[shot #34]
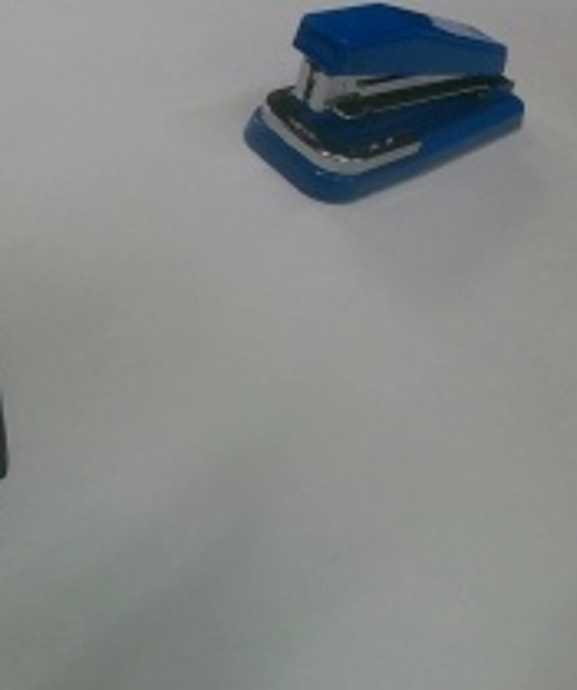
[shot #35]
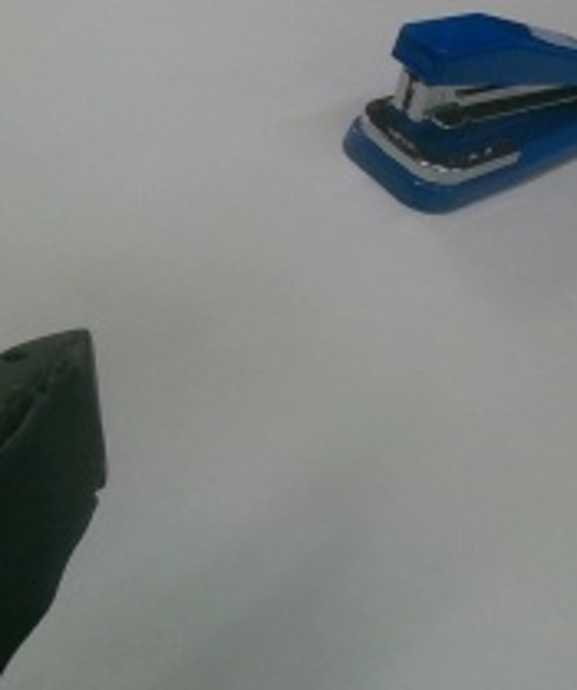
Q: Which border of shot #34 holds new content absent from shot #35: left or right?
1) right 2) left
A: 1
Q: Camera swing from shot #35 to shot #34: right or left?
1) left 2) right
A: 2
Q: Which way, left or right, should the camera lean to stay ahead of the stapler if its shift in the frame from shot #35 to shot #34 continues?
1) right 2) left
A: 2
